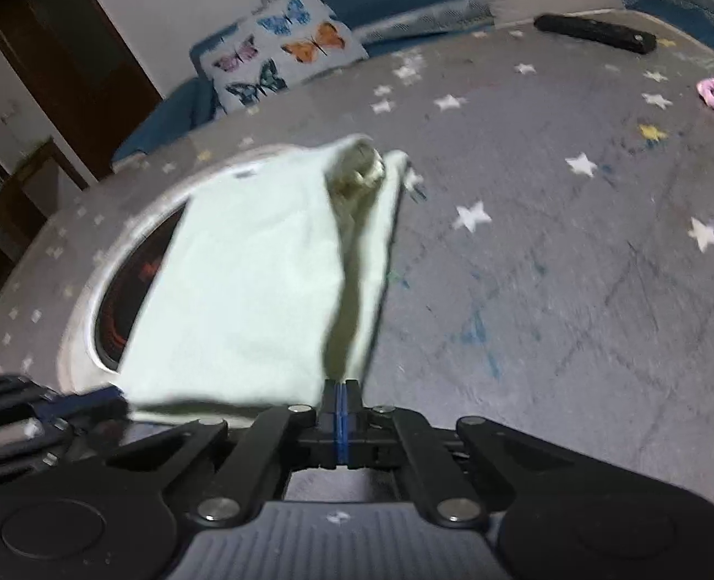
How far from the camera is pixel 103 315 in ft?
1.127

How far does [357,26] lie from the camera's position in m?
1.520

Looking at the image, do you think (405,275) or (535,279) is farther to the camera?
(405,275)

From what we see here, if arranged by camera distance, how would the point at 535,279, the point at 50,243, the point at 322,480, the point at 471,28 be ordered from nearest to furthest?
the point at 322,480 → the point at 535,279 → the point at 50,243 → the point at 471,28

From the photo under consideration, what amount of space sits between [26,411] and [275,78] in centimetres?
151.5

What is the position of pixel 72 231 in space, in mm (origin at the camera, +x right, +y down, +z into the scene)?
(-474, -98, 560)

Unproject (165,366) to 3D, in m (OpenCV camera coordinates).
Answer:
(-0.115, 0.047, 0.224)

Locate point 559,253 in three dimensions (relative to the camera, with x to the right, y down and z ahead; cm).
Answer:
(10.7, -1.9, 19.6)

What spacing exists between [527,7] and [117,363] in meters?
1.726

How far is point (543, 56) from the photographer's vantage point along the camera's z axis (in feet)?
1.143

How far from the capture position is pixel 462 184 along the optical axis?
260 millimetres

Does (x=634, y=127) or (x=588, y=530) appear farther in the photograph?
(x=634, y=127)

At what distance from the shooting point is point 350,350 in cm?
20.3

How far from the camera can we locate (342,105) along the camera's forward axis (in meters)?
0.422

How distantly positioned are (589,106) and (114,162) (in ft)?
5.314

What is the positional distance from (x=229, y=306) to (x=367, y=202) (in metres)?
0.112

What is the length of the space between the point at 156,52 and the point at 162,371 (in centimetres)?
223.5

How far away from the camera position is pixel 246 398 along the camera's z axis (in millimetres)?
173

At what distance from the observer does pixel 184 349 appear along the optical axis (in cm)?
22.4

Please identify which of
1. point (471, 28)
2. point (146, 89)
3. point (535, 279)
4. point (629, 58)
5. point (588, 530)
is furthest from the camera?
point (146, 89)

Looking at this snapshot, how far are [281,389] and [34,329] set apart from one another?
0.435m

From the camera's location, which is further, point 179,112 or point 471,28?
point 179,112

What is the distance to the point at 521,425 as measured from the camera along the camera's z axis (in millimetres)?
151
